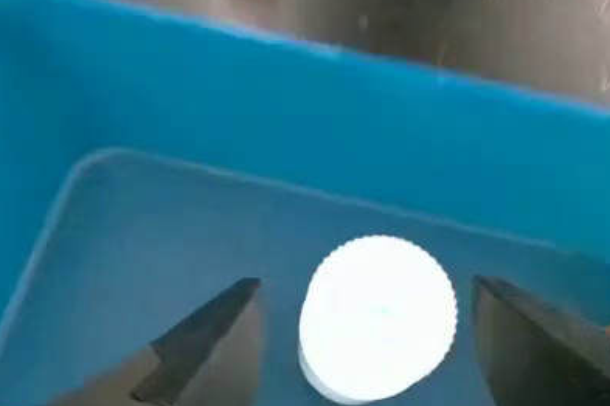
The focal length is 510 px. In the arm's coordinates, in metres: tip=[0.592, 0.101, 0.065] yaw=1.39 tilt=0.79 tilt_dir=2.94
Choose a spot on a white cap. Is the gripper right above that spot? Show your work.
White cap: pixel (377, 318)
Where the gripper would land: (378, 301)
Offset right in the image ≈ -0.002 m
Offset up in the image ≈ -0.006 m
Image right, in the arm's axes = (cos(yaw), sin(yaw)) = (cos(1.39), sin(1.39)) = (0.180, 0.984)
Image up, in the arm's axes = (-sin(yaw), cos(yaw)) = (-0.984, 0.180)
Move = offset right × image right + offset up × image up = -0.002 × (0.180, 0.984) + (-0.006) × (-0.984, 0.180) = (0.006, -0.003) m
Target = tip + move = (0.592, 0.101) + (0.006, -0.003) = (0.598, 0.098) m
Distance to move = √(0.006² + (-0.003)²) = 0.007 m
Lined up (within 0.02 m)? 0.007 < 0.02, so yes
